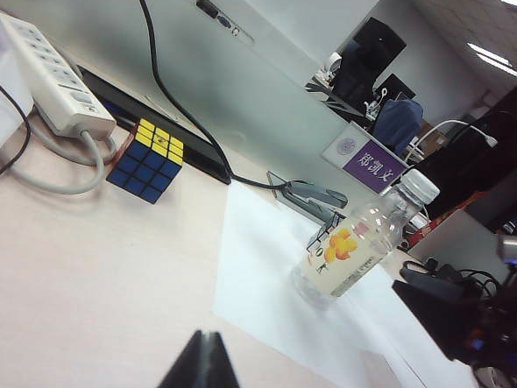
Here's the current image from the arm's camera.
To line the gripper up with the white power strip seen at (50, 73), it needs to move 20.0 centimetres to the left.
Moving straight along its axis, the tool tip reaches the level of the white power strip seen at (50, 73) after 35.7 centimetres.
